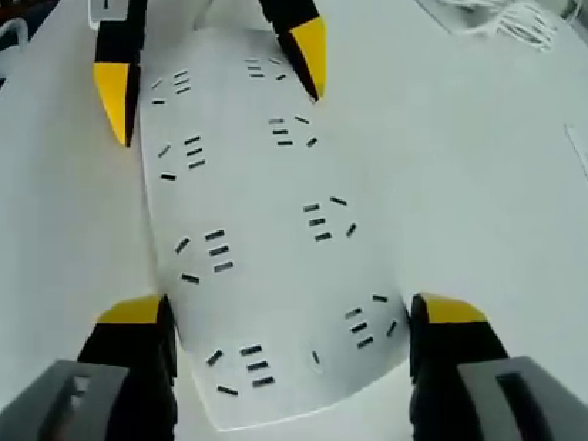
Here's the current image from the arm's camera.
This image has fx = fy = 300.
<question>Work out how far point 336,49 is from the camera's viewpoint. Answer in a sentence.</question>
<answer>Seen from the camera, point 336,49 lies at a depth of 198mm.</answer>
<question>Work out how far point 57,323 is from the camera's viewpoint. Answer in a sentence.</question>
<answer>Seen from the camera, point 57,323 lies at a depth of 111mm.</answer>
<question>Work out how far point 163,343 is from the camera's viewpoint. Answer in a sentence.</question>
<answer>Seen from the camera, point 163,343 lies at a depth of 83mm.</answer>
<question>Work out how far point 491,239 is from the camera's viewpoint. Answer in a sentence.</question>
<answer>Seen from the camera, point 491,239 lies at a depth of 159mm.</answer>
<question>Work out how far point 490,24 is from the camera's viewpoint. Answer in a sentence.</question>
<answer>Seen from the camera, point 490,24 lies at a depth of 230mm.</answer>
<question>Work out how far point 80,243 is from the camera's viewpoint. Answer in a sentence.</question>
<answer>Seen from the camera, point 80,243 lies at a depth of 127mm.</answer>
